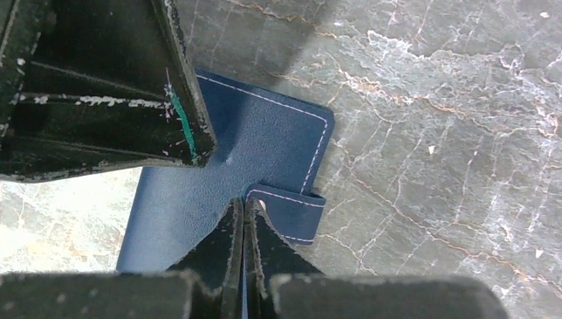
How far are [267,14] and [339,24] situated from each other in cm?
3.3

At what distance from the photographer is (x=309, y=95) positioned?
7.00 inches

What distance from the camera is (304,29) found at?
0.175m

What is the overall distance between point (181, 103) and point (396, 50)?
0.352ft

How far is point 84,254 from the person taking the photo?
0.183 meters

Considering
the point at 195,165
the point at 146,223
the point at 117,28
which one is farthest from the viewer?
the point at 146,223

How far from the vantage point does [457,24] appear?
0.177m

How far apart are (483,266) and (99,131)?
0.182 meters

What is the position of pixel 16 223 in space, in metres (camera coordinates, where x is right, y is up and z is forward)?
(-0.135, -0.033, 0.180)

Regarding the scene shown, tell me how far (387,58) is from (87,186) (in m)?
0.156

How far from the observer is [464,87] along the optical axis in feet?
0.590

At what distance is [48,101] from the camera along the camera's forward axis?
8.3 centimetres

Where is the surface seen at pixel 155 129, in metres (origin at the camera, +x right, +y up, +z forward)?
(-0.041, 0.010, 0.120)

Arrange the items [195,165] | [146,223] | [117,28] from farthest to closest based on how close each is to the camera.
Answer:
[146,223]
[195,165]
[117,28]

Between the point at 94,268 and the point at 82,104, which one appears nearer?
the point at 82,104

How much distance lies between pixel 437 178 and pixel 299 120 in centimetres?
7.3

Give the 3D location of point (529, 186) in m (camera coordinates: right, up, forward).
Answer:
(0.116, -0.013, 0.186)

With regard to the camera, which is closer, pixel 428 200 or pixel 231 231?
pixel 231 231

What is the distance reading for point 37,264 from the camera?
0.183 meters

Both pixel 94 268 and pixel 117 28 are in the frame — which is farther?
pixel 94 268

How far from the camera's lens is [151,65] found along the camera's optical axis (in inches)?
4.12

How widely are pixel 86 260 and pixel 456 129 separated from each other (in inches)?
7.52

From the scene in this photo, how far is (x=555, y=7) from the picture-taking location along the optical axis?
17.7 centimetres
